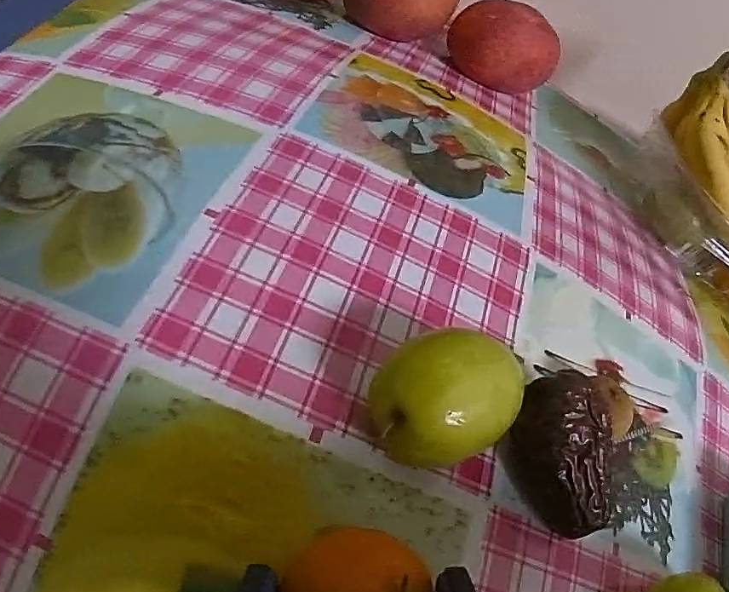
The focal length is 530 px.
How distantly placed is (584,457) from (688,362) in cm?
14.5

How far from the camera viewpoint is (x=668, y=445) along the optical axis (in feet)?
0.692

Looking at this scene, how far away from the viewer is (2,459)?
0.368ft

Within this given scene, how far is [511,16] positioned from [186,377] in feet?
1.048

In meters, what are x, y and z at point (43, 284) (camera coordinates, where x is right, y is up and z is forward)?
(-0.102, 0.010, 0.147)

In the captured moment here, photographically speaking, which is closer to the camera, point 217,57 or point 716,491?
point 716,491

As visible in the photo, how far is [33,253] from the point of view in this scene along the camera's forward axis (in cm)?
15.2

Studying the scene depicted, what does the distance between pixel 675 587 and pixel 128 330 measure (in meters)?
0.201

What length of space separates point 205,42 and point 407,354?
0.220m

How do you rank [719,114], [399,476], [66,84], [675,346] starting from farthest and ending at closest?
[719,114], [675,346], [66,84], [399,476]

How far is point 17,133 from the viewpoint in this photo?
18.2 cm

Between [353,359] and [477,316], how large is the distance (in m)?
0.060

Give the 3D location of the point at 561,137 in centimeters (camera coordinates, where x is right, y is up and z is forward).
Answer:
(14.2, 12.4, 35.8)

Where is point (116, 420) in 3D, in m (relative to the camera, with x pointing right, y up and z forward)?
(-0.069, -0.031, 0.131)

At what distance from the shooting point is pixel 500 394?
145 millimetres

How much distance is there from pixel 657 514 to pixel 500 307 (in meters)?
0.113

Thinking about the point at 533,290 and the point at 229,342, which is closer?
the point at 229,342

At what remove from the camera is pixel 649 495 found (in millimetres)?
190

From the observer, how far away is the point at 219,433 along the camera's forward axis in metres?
0.140

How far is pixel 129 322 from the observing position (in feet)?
0.493

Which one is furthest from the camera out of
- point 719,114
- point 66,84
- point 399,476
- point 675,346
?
point 719,114

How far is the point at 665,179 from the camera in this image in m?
0.300

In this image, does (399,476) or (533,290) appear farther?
(533,290)
